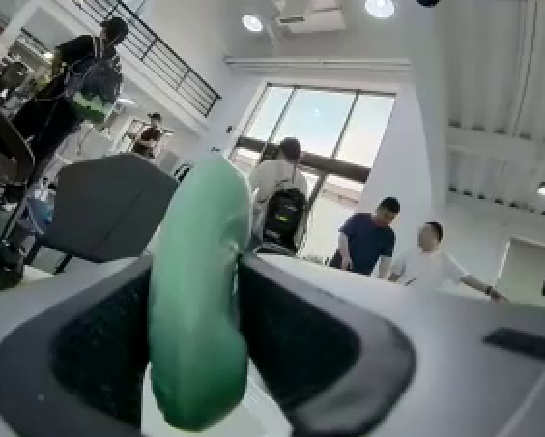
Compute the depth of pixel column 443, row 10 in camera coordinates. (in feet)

5.2

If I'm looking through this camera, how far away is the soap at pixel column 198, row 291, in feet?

0.3

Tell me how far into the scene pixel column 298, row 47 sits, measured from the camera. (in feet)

20.1

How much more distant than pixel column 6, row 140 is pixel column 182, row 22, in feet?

14.9

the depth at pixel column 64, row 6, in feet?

11.0

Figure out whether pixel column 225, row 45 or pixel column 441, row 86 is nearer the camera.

pixel column 441, row 86

